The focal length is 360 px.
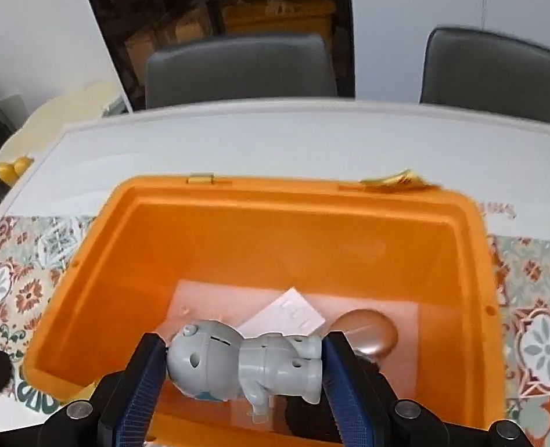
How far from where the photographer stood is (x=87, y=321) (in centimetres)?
23.7

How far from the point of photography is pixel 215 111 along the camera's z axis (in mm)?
648

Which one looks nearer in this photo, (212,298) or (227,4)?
(212,298)

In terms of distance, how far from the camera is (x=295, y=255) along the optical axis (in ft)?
1.02

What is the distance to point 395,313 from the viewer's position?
328 mm

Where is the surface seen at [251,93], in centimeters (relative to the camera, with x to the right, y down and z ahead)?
(-4.2, -25.0, 65.7)

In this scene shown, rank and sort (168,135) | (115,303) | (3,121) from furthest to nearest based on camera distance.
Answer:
(3,121) > (168,135) > (115,303)

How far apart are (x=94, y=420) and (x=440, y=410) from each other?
8.76 inches

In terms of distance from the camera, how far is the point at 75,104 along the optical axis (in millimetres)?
1430

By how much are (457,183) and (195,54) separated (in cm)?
52.3

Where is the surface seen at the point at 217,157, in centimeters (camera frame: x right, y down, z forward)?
(-8.9, -10.5, 55.0)

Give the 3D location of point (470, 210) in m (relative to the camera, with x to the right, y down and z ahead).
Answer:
(0.141, -0.012, 0.232)

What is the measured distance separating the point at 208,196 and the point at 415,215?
0.528ft

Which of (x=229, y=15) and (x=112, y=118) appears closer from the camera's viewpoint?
(x=112, y=118)

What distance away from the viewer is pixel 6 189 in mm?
1598

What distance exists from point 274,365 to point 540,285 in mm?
394

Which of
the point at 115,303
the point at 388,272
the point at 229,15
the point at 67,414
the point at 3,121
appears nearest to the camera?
the point at 67,414

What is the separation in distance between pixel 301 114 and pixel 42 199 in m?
0.49

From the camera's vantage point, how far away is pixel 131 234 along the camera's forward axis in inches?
11.50

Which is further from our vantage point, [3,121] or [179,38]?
[3,121]

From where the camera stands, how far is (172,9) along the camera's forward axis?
1.18 meters

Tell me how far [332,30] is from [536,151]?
823 mm

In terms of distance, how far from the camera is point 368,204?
25.6 cm
